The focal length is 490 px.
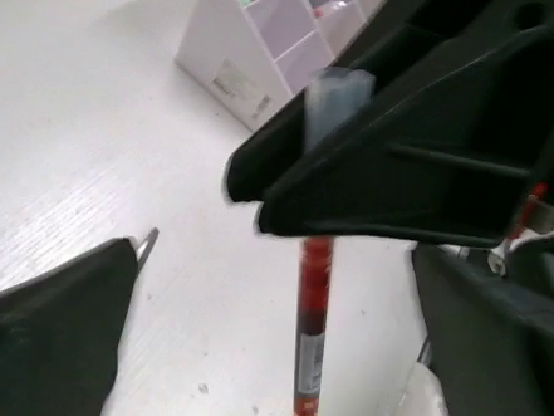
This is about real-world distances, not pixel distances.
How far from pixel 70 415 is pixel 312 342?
0.069 metres

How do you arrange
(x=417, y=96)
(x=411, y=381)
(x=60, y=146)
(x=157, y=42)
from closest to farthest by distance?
1. (x=417, y=96)
2. (x=60, y=146)
3. (x=411, y=381)
4. (x=157, y=42)

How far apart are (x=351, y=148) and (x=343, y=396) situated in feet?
1.228

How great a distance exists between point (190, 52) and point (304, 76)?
0.128m

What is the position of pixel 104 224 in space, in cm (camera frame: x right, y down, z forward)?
(-14.2, 1.3, 41.1)

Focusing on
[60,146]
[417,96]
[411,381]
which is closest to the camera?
[417,96]

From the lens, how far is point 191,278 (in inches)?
16.66

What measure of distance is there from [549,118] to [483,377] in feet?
0.243

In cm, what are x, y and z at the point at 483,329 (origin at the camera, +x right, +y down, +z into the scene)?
(4.0, 2.4, 9.5)

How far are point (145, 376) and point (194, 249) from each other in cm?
11.3

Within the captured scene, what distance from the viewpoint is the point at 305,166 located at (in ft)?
0.365

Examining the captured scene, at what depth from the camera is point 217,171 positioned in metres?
0.488

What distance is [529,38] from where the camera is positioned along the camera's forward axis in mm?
114

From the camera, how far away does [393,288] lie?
0.520m

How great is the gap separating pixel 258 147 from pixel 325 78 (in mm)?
25

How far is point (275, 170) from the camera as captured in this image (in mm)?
125

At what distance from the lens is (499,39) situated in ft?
0.375

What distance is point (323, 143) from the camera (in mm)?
114

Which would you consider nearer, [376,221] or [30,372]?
[30,372]

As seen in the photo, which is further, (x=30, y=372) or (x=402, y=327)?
(x=402, y=327)

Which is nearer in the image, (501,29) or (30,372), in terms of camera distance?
(30,372)

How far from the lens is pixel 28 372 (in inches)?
3.59

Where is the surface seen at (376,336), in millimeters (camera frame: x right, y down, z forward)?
(98, 125, 482)
